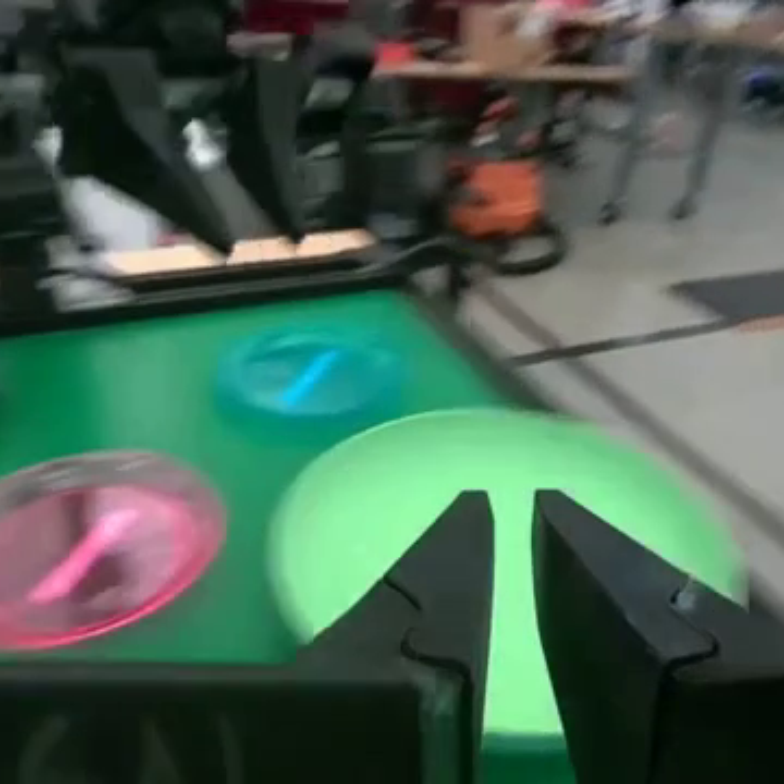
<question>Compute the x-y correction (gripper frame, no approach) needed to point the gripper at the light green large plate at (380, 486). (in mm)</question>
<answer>Left by 49 millimeters, then down by 162 millimeters.</answer>
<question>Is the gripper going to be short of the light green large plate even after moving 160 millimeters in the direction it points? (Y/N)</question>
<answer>Y.</answer>
